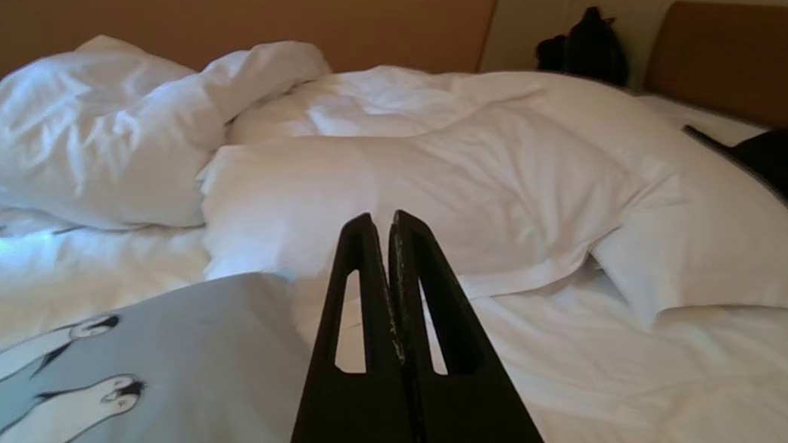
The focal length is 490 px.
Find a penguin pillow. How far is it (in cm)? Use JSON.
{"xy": [132, 408], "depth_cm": 33.9}
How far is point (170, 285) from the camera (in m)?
0.74
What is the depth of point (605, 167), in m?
0.81
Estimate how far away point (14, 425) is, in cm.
35.1
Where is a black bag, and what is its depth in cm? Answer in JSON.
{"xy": [583, 54], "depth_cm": 180.7}
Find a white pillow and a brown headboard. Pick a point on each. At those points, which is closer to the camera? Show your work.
White pillow: at (516, 190), depth ≈ 78.5 cm
Brown headboard: at (741, 61), depth ≈ 146.3 cm
Compare the depths: 78.5 < 146.3
Closer to the camera: white pillow
